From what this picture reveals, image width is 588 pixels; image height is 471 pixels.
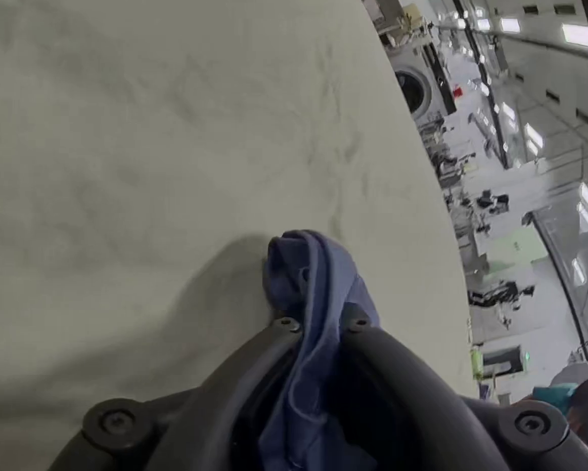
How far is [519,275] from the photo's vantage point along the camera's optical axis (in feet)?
13.955

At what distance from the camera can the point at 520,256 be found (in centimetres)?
446.4

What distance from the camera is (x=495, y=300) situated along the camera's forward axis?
152.55 inches

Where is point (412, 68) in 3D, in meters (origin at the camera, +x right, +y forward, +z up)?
(0.846, 1.686, 1.187)

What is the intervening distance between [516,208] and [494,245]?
228.7cm

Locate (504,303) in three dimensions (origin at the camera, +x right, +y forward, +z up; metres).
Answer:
(3.418, 3.865, -1.303)

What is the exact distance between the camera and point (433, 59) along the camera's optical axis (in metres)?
1.592

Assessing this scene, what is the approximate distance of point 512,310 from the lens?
12.963 ft

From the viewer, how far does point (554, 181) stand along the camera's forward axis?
527.7 centimetres

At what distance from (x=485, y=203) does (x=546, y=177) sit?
10.167ft

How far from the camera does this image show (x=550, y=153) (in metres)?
5.385

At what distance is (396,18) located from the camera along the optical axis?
1.501m

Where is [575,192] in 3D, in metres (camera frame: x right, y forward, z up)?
(7.583, 5.151, 0.748)

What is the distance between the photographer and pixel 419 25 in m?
5.398
